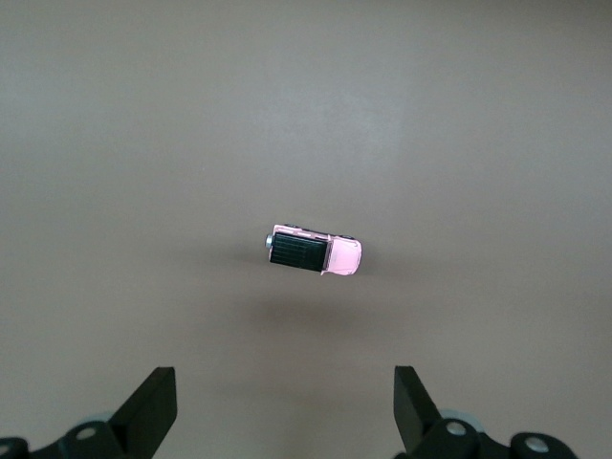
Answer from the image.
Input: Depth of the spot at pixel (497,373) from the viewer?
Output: 21.9 inches.
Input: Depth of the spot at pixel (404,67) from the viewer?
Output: 19.3 inches.
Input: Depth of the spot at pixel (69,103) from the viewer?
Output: 20.1 inches.
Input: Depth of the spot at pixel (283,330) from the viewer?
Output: 21.9 inches.
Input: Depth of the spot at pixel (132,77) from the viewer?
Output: 19.8 inches.
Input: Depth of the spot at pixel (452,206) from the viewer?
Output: 20.4 inches.
